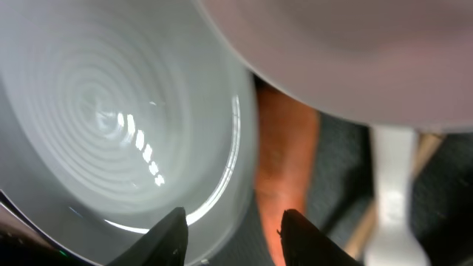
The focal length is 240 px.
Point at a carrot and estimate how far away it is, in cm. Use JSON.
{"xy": [290, 120], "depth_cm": 10.2}
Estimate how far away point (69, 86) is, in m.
0.146
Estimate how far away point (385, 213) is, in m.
0.114
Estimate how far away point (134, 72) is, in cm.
13.1
